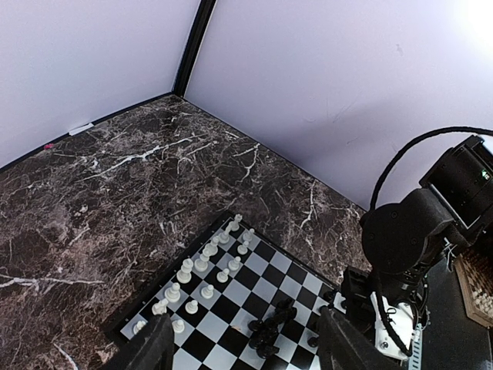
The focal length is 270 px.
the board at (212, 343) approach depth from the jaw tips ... 12 cm
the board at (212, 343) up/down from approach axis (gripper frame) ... 20 cm down
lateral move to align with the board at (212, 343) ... 4 cm to the left
